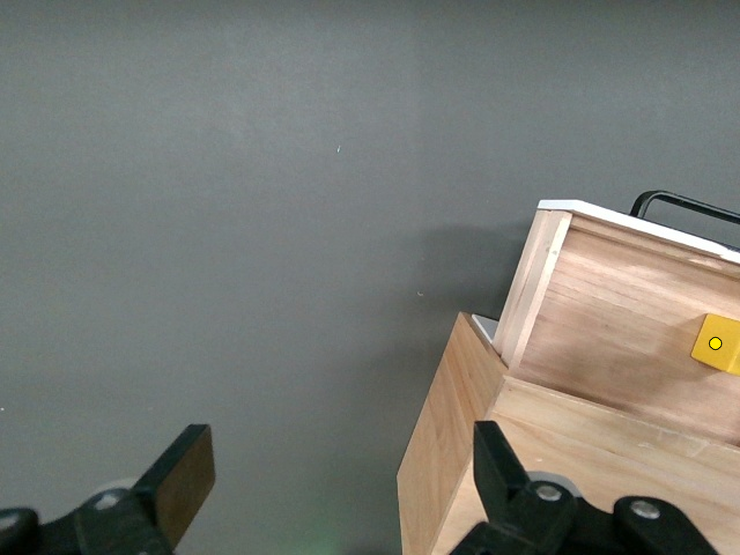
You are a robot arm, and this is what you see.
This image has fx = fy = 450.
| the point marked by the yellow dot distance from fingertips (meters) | 0.426 |
